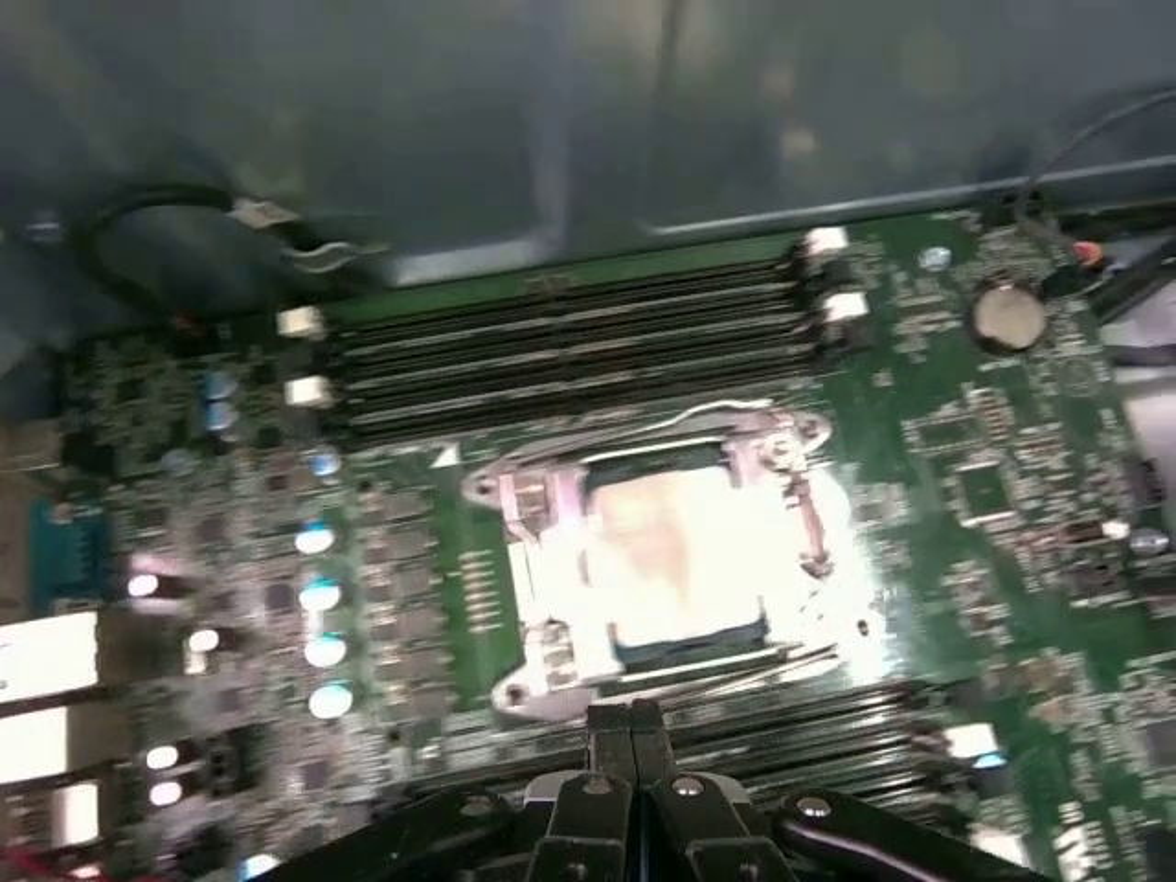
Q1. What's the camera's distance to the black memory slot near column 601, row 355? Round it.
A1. roughly 21 centimetres

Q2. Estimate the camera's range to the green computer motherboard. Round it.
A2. roughly 20 centimetres

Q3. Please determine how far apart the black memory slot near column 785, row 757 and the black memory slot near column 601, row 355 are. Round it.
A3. roughly 12 centimetres

